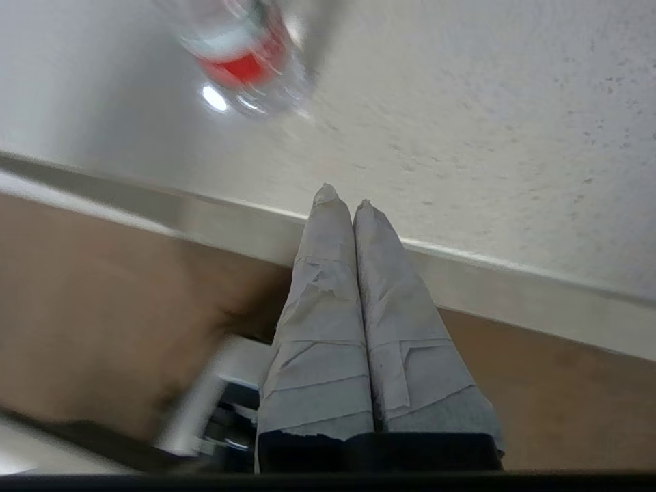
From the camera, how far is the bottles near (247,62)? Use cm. 25.6 cm
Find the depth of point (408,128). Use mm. 300 mm
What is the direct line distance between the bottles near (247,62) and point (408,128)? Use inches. 4.5 in
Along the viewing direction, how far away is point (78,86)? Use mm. 372 mm
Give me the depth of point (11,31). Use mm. 399 mm
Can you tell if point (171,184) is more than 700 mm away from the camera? no
